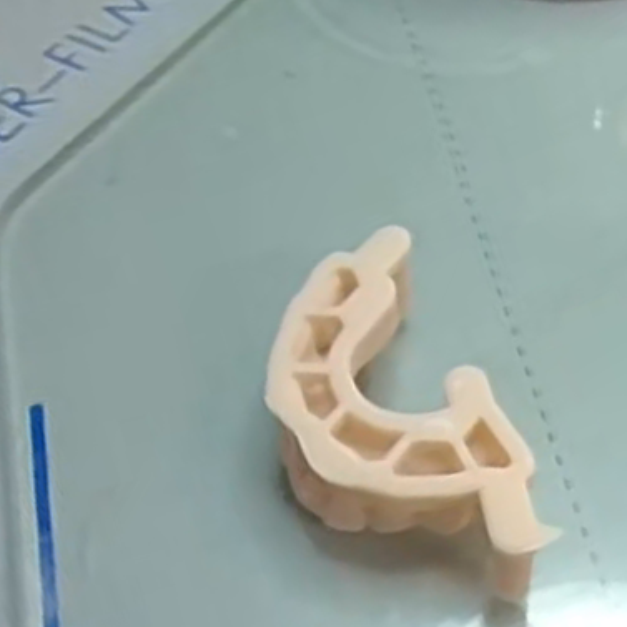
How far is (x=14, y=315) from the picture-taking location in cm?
20.2

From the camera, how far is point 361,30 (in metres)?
0.236

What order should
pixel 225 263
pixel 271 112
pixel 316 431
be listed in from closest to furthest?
1. pixel 316 431
2. pixel 225 263
3. pixel 271 112

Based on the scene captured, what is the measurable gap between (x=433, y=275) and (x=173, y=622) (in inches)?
2.84

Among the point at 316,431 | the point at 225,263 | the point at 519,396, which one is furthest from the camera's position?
the point at 225,263

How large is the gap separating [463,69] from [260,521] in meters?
0.101

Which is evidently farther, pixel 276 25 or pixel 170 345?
pixel 276 25

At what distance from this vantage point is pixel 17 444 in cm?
18.6

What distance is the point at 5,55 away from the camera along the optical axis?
248 millimetres

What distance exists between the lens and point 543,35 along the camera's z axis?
0.227 metres

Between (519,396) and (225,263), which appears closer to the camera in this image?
(519,396)

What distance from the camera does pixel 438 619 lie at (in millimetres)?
156

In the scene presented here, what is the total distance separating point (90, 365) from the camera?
19.2 centimetres

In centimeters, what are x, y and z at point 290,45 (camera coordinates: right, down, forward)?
(-0.4, -5.1, 23.5)

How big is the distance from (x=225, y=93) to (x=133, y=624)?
10.6 centimetres

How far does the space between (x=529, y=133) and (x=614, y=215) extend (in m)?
0.024

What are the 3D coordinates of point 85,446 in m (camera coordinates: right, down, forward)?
(-0.035, 0.020, 0.183)

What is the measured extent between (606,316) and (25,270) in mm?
98

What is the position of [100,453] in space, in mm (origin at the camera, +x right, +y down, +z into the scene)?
(-32, 21, 182)

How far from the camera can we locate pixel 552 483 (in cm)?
16.8

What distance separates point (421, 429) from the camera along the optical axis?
0.152 m

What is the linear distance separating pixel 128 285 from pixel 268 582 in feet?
0.203
